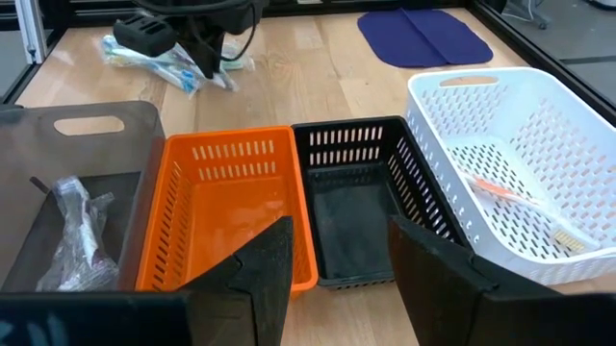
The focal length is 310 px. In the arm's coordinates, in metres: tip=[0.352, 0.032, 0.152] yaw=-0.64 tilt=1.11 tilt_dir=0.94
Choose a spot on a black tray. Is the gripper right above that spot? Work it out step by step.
Black tray: at (367, 174)
Where the gripper would land: (328, 343)
Error right in the picture ~ 0.046 m
Error up in the picture ~ 0.155 m
Picture right, in the arm's axes = (cos(yaw), sin(yaw)) = (cos(-0.64), sin(-0.64)) = (0.802, -0.597)
Picture up, in the arm's axes = (-sin(yaw), cos(yaw)) = (0.597, 0.802)
Move = error right * picture right + error up * picture up = 0.046 * (0.802, -0.597) + 0.155 * (0.597, 0.802) = (0.129, 0.097) m
New position = tip + move = (0.352, 0.032) + (0.129, 0.097) = (0.481, 0.129) m
Distance to move = sqrt(0.129**2 + 0.097**2) = 0.161 m
Lined up (within 0.02 m)? 0.161 >= 0.02, so no
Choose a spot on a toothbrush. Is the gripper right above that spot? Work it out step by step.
Toothbrush: at (568, 234)
Where the gripper would land: (328, 343)
Error right in the picture ~ 0.212 m
Error up in the picture ~ 0.083 m
Picture right, in the arm's axes = (cos(yaw), sin(yaw)) = (cos(-0.64), sin(-0.64)) = (0.802, -0.597)
Picture up, in the arm's axes = (-sin(yaw), cos(yaw)) = (0.597, 0.802)
Move = error right * picture right + error up * picture up = 0.212 * (0.802, -0.597) + 0.083 * (0.597, 0.802) = (0.220, -0.060) m
New position = tip + move = (0.352, 0.032) + (0.220, -0.060) = (0.572, -0.028) m
Distance to move = sqrt(0.220**2 + (-0.060)**2) = 0.228 m
Lined up (within 0.02 m)? 0.228 >= 0.02, so no
